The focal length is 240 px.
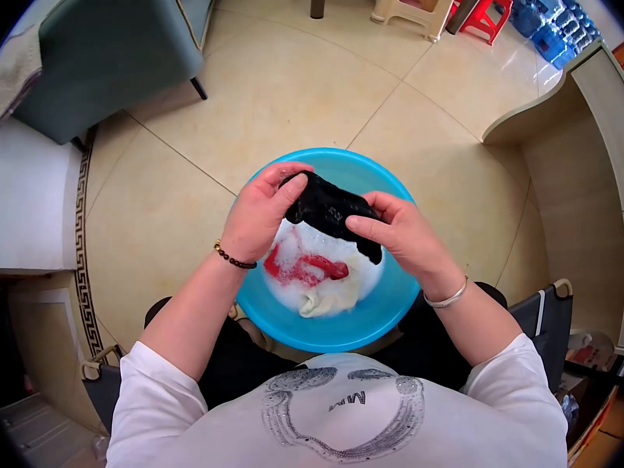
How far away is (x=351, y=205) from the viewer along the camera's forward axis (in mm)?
253

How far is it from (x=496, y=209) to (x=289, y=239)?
32.56 inches

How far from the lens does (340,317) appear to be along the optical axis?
478mm

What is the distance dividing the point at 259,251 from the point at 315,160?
232mm

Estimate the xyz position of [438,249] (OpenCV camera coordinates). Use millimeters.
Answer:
(132, 16, 227)

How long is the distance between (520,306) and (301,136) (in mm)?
897

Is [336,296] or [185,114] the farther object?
[185,114]

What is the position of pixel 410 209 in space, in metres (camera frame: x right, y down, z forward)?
(0.109, -0.027, 0.251)

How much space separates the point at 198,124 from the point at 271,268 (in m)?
0.69

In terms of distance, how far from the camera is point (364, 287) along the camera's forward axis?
20.09 inches

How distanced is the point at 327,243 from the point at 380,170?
7.53 inches

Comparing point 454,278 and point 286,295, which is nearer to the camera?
point 454,278

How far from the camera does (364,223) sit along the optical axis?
0.811 ft

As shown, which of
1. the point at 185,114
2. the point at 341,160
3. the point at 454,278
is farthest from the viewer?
the point at 185,114

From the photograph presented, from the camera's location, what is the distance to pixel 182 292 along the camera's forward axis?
230 millimetres

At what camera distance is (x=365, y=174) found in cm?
42.2

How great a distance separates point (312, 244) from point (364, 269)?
125 mm

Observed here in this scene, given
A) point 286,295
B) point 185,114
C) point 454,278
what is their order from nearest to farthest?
point 454,278 → point 286,295 → point 185,114

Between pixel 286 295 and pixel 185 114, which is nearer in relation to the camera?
pixel 286 295

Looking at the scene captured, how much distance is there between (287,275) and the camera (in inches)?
19.51

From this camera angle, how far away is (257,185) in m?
0.26

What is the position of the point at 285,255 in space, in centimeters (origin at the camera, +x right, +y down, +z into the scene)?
(-5.6, 4.6, 50.6)

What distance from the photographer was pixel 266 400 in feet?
0.73
